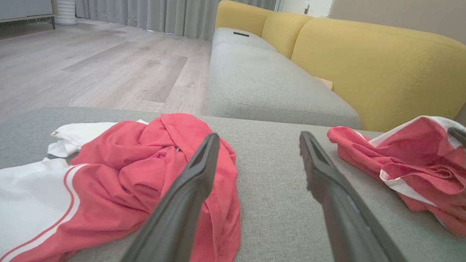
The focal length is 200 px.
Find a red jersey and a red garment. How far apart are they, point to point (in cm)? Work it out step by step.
Red jersey: pixel (116, 166), depth ≈ 21.3 cm
Red garment: pixel (412, 158), depth ≈ 30.8 cm
Gap in the image plane ≈ 39.0 cm
Depth gap = 30.8 − 21.3 = 9.5 cm
Distance = √(gap in the image plane² + depth gap²) = √(39.0² + 9.5²) = 40.1 cm
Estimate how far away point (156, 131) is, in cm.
25.0
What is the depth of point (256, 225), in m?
0.225
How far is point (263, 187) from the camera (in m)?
0.273
